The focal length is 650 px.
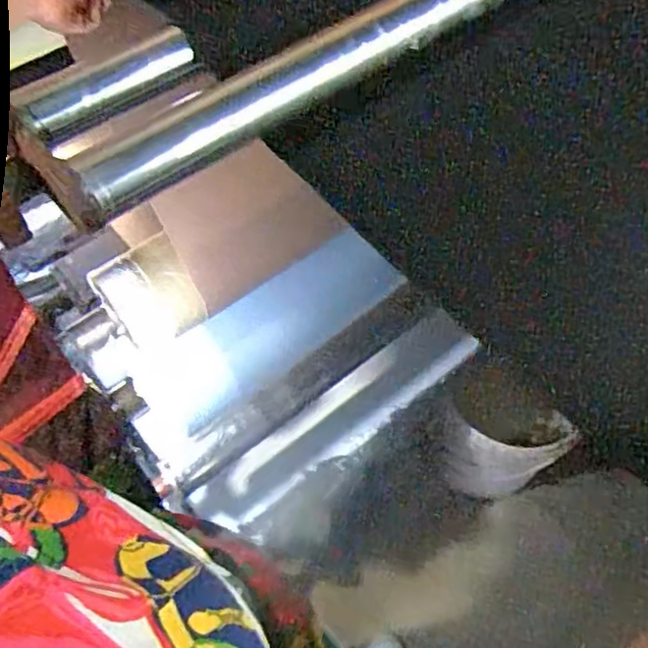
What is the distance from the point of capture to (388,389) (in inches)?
43.39

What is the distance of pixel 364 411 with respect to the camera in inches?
42.88

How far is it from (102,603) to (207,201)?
0.750m

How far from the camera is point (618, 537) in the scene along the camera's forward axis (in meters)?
1.311

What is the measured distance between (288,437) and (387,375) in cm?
19.8

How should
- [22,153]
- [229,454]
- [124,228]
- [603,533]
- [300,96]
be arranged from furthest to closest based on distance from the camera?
[603,533]
[124,228]
[229,454]
[300,96]
[22,153]

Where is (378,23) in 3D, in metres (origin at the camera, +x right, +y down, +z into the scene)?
(0.043, -0.238, 0.517)

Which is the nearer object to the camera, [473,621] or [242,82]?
[242,82]

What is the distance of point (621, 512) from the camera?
1323 mm

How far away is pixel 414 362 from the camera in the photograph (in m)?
1.107

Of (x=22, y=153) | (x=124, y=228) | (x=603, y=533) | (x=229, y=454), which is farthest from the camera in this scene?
(x=603, y=533)

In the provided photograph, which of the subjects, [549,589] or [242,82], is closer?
[242,82]

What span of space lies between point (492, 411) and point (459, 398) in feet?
0.218

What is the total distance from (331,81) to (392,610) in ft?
3.997

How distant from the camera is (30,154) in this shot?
449 mm

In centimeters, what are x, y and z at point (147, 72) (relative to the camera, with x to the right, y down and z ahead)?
(-14.1, -20.1, 52.2)

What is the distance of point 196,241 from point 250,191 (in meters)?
0.109

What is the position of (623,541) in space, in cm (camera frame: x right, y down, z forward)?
(59.8, 43.4, 130.2)

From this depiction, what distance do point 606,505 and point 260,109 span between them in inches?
46.66

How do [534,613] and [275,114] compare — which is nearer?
[275,114]

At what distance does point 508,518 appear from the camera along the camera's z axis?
1.418m

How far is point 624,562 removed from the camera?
4.235 ft

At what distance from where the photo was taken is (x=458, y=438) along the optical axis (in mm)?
1226
